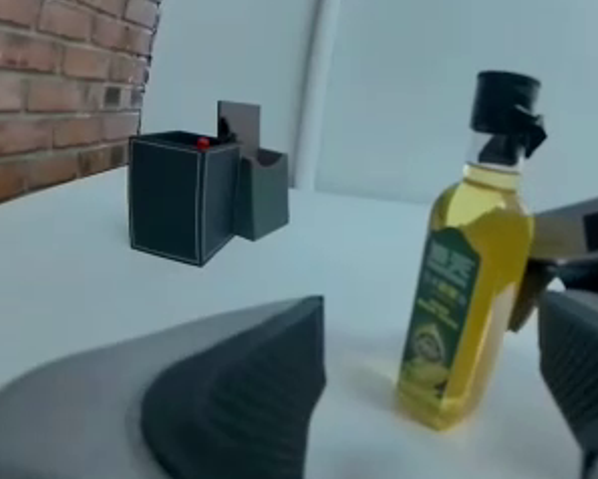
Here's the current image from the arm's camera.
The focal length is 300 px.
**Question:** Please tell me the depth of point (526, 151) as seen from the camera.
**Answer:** Its depth is about 0.105 m.

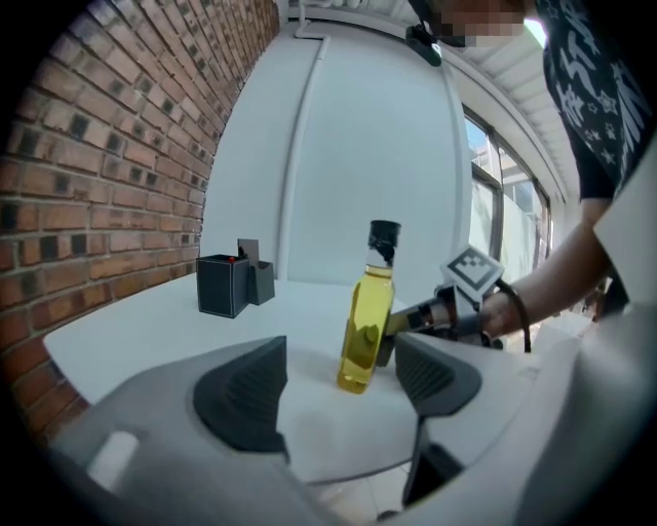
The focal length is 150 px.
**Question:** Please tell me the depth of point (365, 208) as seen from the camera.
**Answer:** Its depth is about 0.638 m.

